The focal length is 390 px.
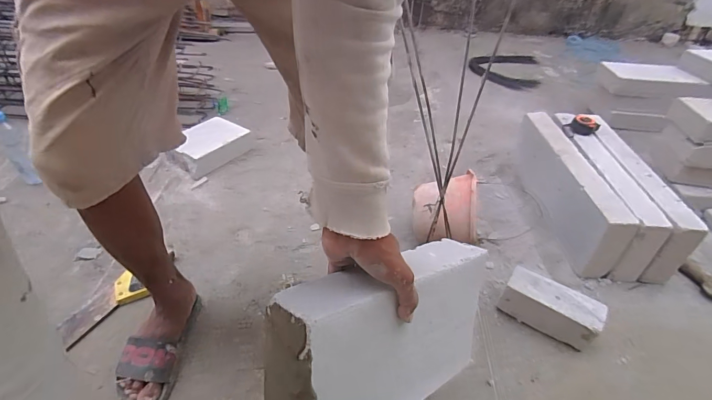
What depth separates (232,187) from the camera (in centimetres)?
131.7

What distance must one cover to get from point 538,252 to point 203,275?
37.08 inches

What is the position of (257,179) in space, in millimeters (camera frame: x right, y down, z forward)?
(-337, -71, 1329)

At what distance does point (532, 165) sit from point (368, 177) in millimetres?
1071

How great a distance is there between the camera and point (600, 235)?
0.946 meters

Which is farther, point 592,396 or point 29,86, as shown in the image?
point 592,396

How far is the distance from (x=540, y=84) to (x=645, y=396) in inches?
68.07

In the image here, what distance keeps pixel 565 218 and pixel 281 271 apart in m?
0.806

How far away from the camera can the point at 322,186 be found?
394 mm

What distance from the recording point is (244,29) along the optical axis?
7.294 feet

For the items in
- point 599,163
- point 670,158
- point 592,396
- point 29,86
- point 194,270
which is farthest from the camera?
point 670,158

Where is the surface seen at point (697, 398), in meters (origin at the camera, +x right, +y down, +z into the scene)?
(0.718, 0.417, 0.816)

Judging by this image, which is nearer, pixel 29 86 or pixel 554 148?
pixel 29 86

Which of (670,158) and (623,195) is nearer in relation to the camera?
(623,195)

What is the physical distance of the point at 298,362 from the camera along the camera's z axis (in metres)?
0.375

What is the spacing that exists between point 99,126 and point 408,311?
0.442 meters

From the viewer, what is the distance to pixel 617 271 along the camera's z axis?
1012mm

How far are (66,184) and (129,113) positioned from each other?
12.0 cm

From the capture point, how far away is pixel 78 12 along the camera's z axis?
0.425 m

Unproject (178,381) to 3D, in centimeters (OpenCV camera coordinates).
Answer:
(-35.8, 36.7, 78.2)

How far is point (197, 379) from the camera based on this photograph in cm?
79.2

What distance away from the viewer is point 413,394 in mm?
521

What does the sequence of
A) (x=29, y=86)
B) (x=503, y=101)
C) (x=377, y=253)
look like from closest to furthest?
(x=377, y=253)
(x=29, y=86)
(x=503, y=101)
